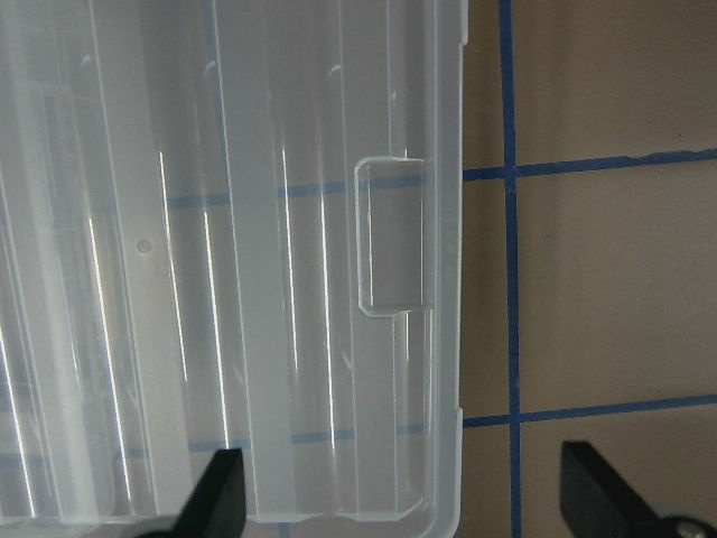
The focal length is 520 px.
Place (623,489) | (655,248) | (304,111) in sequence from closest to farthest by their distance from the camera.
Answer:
(623,489) < (304,111) < (655,248)

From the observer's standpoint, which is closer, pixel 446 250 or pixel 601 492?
pixel 601 492

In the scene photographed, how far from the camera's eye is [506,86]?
1.445 feet

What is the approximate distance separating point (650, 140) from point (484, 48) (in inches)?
6.61

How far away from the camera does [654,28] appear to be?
0.433 meters

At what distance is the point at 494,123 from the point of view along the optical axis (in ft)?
1.467

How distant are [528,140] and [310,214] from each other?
200mm

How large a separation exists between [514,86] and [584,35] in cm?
7.0

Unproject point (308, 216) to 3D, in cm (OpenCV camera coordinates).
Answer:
(-5.0, -4.3, 45.8)

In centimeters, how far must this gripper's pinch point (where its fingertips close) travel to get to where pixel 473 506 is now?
42.8

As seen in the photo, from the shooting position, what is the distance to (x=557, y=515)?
537 mm

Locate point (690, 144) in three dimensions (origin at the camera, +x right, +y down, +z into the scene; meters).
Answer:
(0.287, -0.107, 0.455)

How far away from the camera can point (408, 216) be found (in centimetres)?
43.2

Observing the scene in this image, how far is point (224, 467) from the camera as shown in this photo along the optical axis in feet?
0.435

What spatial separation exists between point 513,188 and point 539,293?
0.331 feet

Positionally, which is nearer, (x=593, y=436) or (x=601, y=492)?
(x=601, y=492)

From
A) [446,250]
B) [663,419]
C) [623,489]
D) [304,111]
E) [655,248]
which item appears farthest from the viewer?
[663,419]

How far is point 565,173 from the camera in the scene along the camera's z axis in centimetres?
45.8

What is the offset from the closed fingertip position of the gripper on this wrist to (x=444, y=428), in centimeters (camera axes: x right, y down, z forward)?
(3.3, 3.1, 13.0)

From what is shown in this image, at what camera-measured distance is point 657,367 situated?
0.501 metres

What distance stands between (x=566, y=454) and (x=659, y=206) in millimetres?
399

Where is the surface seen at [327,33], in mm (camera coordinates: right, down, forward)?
(-30, -189, 420)

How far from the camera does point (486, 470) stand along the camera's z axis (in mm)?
523

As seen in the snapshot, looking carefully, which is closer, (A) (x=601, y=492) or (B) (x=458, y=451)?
(A) (x=601, y=492)

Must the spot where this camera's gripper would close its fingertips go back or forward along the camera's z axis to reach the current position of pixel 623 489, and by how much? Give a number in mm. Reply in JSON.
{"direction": "back", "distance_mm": 40}

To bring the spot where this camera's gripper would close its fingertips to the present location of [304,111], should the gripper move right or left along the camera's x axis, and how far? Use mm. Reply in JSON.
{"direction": "left", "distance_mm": 63}

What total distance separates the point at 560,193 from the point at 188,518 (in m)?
0.426
